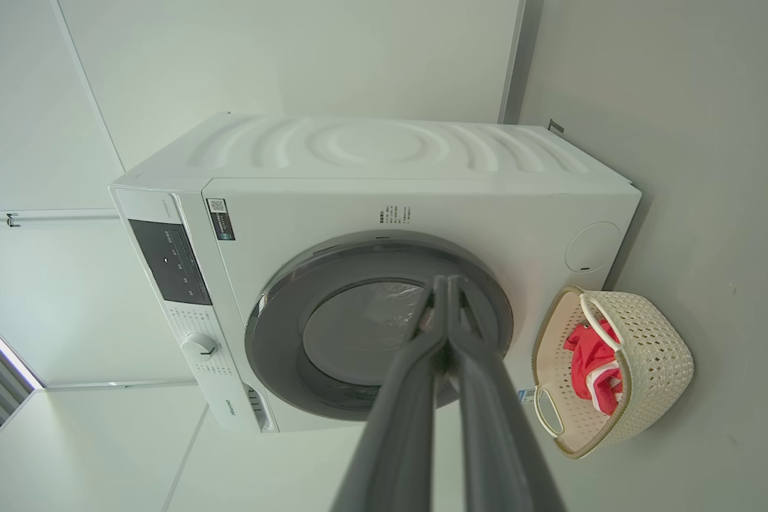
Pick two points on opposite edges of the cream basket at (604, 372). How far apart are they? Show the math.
Real size ≈ 22.4 cm
Edges: (552, 303), (645, 427)
Size in pixels = √((645 - 552)² + (427 - 303)²) = 155 px
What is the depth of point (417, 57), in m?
0.855
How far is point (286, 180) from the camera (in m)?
0.439
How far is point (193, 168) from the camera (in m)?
0.438
